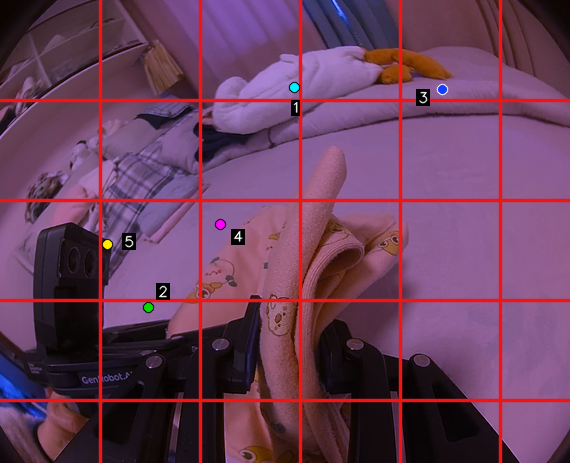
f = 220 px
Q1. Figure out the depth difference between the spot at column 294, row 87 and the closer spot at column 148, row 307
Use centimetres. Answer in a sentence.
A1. It's 11.1 cm farther away.

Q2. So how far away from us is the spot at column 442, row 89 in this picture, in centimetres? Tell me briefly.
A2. Looks like 37.4 cm.

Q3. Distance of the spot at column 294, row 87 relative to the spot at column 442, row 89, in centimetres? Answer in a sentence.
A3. My estimate is 36.7 cm.

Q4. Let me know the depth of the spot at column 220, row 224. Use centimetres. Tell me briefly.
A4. Maybe 43.8 cm.

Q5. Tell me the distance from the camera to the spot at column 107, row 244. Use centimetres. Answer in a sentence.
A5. The depth is 11.4 cm.

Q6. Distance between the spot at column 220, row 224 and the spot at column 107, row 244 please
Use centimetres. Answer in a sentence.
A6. That's roughly 32.4 cm.

